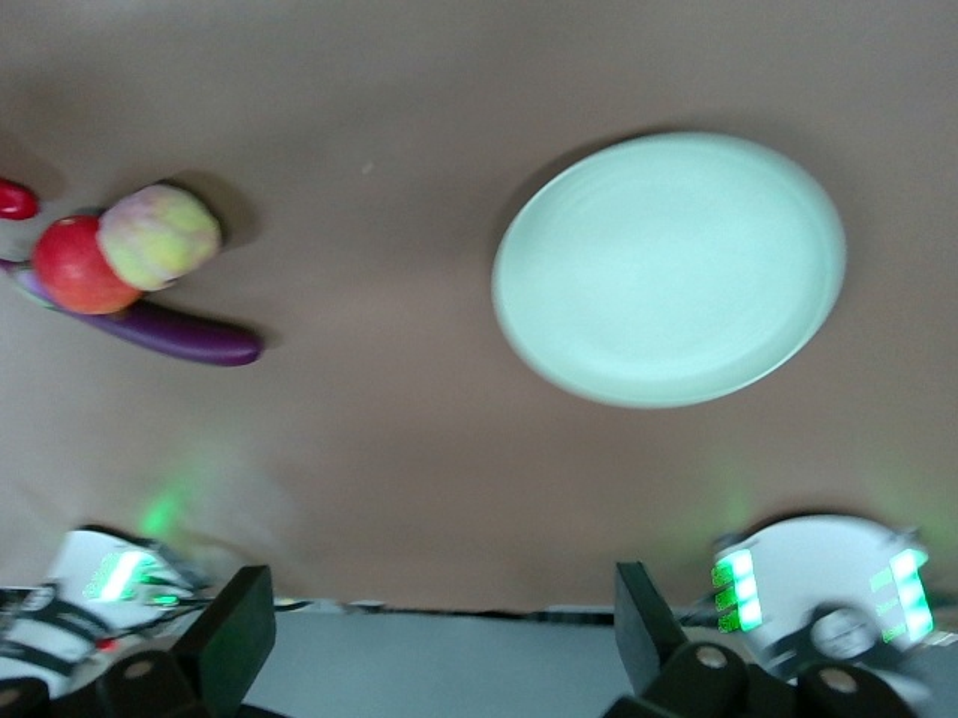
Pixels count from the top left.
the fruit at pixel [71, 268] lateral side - left
